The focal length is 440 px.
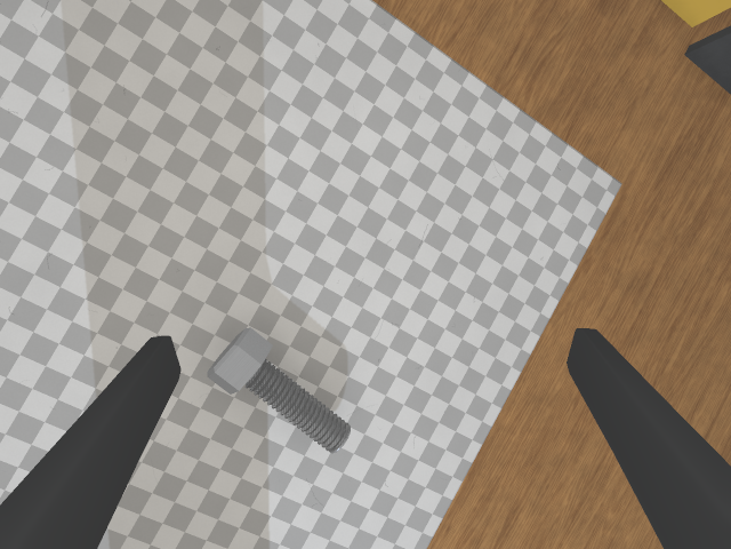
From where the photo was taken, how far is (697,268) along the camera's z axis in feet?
4.320

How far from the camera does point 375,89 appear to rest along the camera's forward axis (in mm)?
214

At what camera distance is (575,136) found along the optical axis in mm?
1204

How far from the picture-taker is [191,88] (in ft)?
0.647

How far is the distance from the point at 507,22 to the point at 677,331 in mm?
1021

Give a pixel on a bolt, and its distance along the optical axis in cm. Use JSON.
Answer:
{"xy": [276, 389], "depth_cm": 19.6}

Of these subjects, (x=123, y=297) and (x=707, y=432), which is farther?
(x=707, y=432)

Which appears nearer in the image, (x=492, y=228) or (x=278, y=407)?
(x=278, y=407)

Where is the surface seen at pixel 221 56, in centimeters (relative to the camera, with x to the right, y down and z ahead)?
(-6.6, -9.9, 19.9)

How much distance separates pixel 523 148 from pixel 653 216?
1290 mm

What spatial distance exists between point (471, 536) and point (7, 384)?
51.70 inches

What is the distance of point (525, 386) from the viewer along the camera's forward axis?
1222 mm

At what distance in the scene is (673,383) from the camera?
1.326 m

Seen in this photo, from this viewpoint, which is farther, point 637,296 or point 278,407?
point 637,296

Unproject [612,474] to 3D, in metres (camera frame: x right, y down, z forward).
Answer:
(0.737, 0.594, 1.302)

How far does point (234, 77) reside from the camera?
20.1cm

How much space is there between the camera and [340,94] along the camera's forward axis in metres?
0.211

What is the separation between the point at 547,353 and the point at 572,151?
110.8cm
